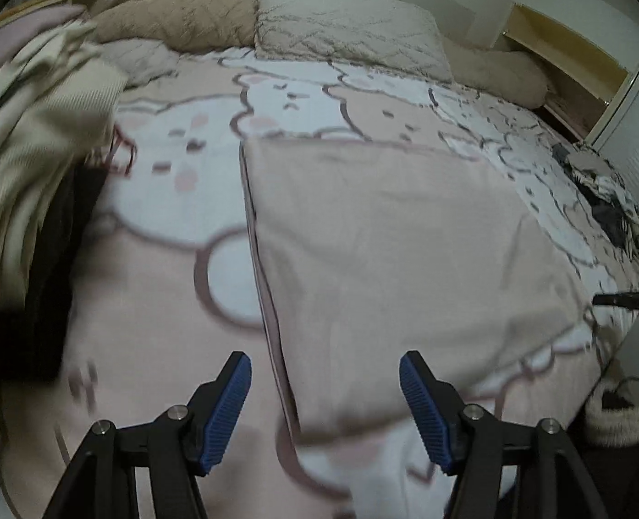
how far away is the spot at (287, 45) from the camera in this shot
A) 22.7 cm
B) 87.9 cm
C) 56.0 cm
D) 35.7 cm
C) 56.0 cm
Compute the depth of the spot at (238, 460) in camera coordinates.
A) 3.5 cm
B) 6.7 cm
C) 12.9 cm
C) 12.9 cm
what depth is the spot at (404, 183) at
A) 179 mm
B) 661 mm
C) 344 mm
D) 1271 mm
C) 344 mm
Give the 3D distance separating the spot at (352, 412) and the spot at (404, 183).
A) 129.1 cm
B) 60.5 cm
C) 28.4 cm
C) 28.4 cm
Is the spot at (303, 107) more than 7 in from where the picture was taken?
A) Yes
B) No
A) Yes
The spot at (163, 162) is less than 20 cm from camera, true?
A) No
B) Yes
A) No
